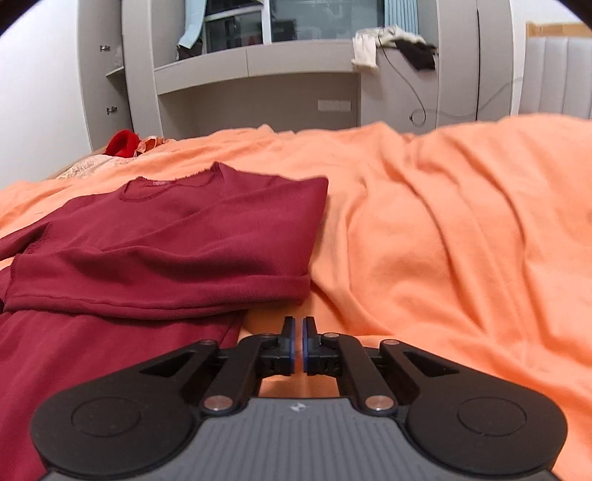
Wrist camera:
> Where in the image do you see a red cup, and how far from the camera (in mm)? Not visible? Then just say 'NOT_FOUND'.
NOT_FOUND
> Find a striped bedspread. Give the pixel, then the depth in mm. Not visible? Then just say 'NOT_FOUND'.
NOT_FOUND
> At which pixel can you see a bright red garment, and how far away, in mm? Not visible? Then just say 'NOT_FOUND'.
(122,142), 1048 mm
> between the surface at (525,174) and the surface at (106,61) which is further from camera
The surface at (106,61).
